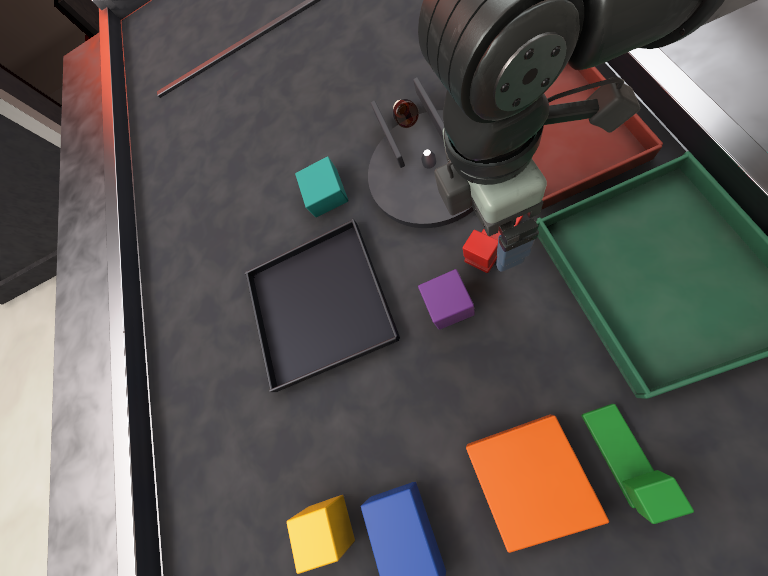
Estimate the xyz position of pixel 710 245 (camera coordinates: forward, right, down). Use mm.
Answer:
(368, 360, -47)

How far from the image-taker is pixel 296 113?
2.007 feet

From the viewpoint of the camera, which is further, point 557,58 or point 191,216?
point 191,216

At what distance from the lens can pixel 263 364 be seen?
48.5 cm

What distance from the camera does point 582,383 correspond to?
36.8cm

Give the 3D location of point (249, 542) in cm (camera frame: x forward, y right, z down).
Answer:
(41.9, -16.9, 31.9)

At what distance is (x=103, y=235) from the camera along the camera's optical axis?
70.0 centimetres

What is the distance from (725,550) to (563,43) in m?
0.441

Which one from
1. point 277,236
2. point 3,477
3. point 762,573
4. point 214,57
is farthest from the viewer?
point 3,477

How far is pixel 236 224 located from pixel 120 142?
38.0cm

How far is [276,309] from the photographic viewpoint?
50.0 cm

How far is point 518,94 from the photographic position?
0.580 ft

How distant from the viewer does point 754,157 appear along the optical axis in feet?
1.157

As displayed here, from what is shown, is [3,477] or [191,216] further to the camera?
[3,477]

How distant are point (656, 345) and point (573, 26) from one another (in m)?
0.338

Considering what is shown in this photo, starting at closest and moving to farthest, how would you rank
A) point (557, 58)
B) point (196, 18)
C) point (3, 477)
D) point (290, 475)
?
point (557, 58) → point (290, 475) → point (196, 18) → point (3, 477)

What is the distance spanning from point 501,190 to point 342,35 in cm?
58.1

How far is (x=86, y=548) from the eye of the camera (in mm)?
505

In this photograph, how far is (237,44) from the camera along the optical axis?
0.708m

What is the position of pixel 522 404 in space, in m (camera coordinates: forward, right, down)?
(0.379, 0.157, 0.132)

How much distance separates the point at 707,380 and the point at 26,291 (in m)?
2.962

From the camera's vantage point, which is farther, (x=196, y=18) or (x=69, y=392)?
(x=196, y=18)

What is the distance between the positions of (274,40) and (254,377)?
67.4 centimetres
